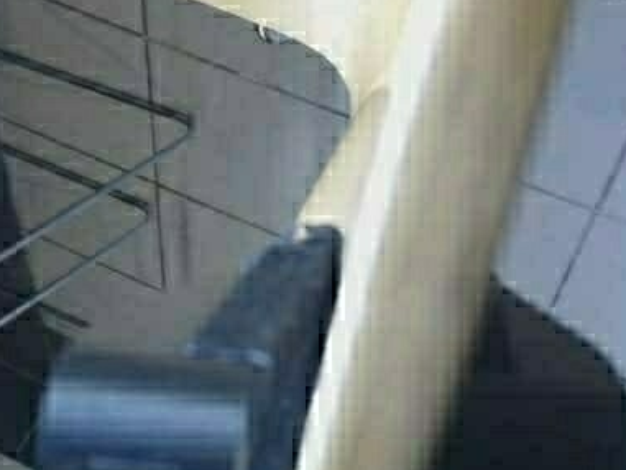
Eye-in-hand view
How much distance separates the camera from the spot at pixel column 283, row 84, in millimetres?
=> 1170 mm
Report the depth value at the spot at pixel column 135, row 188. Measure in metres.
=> 1.436 m
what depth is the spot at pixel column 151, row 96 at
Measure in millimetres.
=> 1289 mm
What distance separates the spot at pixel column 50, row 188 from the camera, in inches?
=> 60.0 in
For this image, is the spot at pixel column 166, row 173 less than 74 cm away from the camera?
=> no
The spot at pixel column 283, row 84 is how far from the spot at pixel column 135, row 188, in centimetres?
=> 35.3 cm
